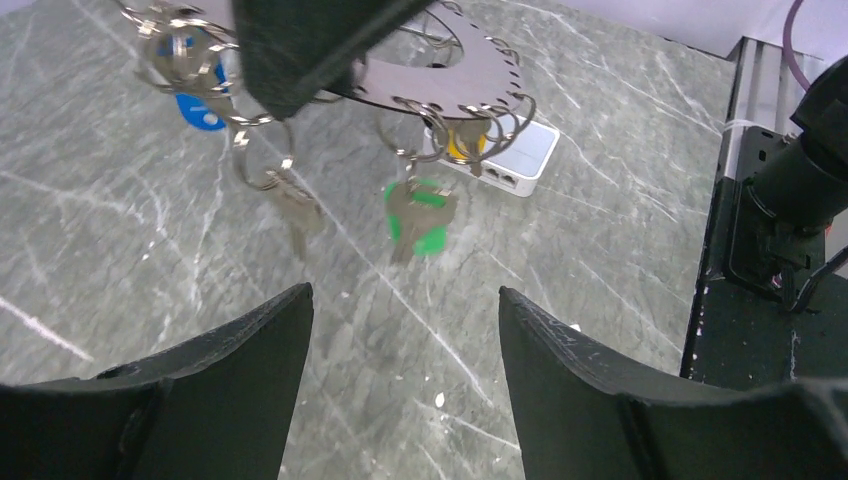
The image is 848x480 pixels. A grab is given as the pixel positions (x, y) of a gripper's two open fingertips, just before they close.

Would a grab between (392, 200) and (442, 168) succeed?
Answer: No

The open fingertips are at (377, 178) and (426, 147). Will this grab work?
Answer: Yes

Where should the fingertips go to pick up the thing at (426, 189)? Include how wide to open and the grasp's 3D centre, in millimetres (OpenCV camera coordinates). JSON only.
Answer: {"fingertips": [[379, 184], [473, 186]], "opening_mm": 76, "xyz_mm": [3, -46, 351]}

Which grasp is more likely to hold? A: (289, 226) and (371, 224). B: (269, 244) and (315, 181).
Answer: B

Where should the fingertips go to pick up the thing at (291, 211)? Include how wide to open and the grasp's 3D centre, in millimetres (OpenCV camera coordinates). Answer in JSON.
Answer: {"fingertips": [[279, 234], [309, 190]], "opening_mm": 39, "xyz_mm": [-83, -20, 282]}

